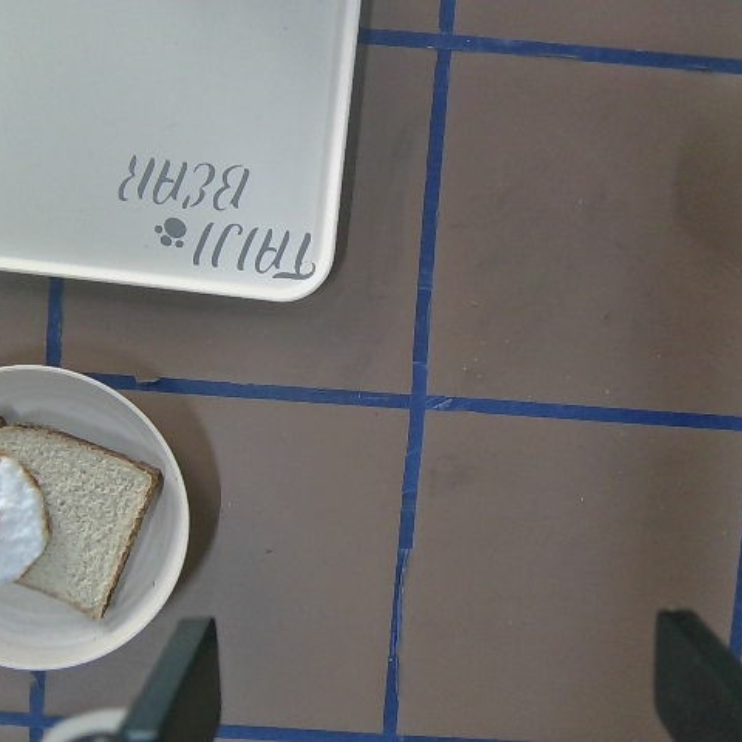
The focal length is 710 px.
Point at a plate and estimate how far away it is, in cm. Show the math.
Pixel: (10, 626)
Endpoints: (34, 367), (34, 668)
Apparent size = 668 - 367 = 301 px
True size ≈ 19.8 cm
Distance = focal length · true size / apparent size = 710 · 19.8 / 301 = 46.7 cm
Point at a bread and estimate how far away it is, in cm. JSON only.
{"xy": [99, 493], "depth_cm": 46.4}
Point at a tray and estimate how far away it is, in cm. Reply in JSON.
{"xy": [139, 142], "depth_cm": 46.9}
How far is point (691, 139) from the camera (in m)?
0.477
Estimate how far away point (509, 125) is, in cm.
47.4
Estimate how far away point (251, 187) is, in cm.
47.3
